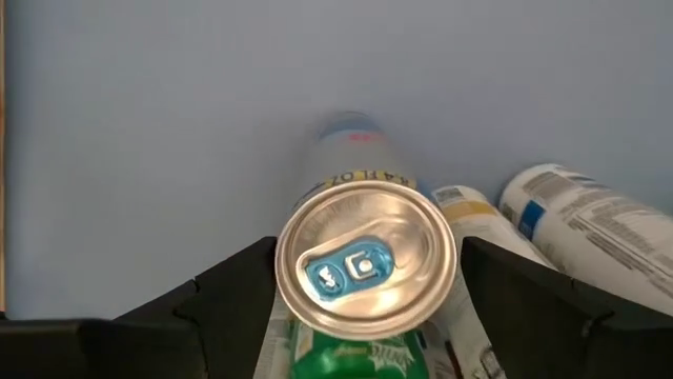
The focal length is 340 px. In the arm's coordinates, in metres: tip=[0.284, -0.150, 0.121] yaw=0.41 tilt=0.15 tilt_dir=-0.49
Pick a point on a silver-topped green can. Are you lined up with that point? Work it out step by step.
Silver-topped green can: pixel (366, 262)
Spot straight below the gripper: (371, 251)
Error right in the image ≈ -0.004 m
Error up in the image ≈ 0.006 m (measured parallel to the ground, though from here the point appears below the landing spot)
Image right, in the arm's axes = (cos(yaw), sin(yaw)) = (cos(0.41), sin(0.41)) = (0.917, 0.399)
Image up, in the arm's axes = (-sin(yaw), cos(yaw)) = (-0.399, 0.917)
Move = error right × image right + error up × image up = -0.004 × (0.917, 0.399) + 0.006 × (-0.399, 0.917) = (-0.006, 0.004) m
Target = tip + move = (0.284, -0.150) + (-0.006, 0.004) = (0.278, -0.146) m
Distance to move = √((-0.006)² + 0.004²) = 0.007 m
Lined up (within 0.02 m)? 0.007 < 0.02, so yes
